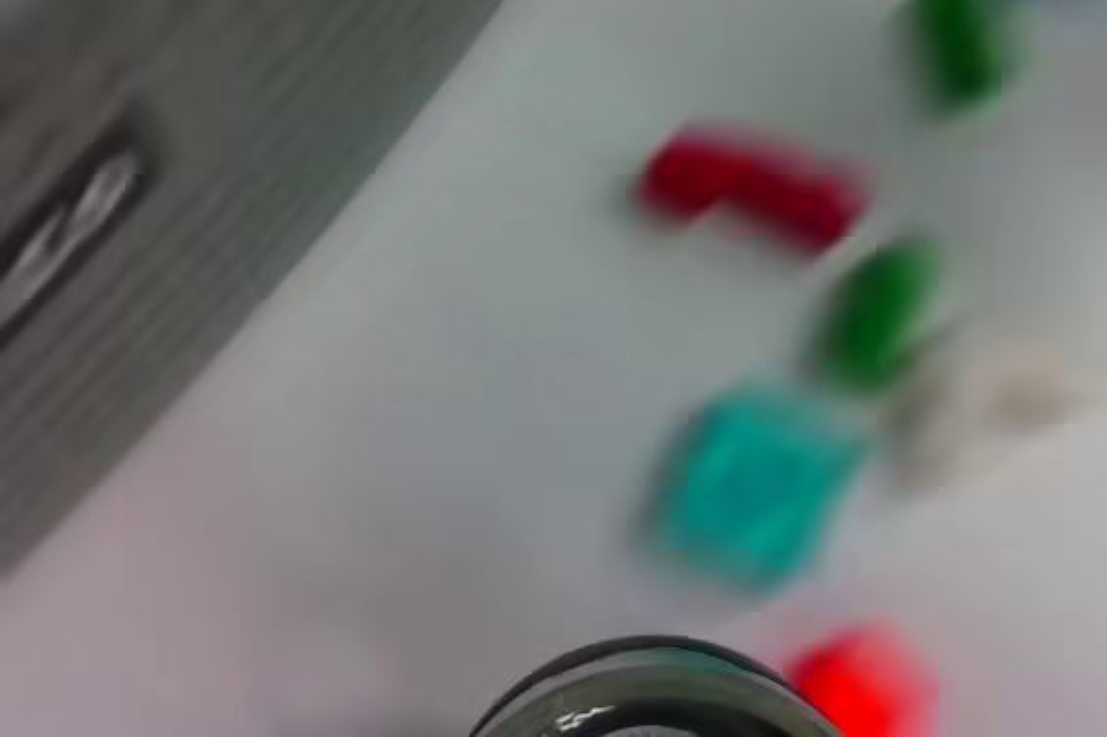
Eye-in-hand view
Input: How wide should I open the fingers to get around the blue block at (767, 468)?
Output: Approximately 1.3 in.
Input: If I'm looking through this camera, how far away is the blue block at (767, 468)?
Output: Approximately 9.9 in.
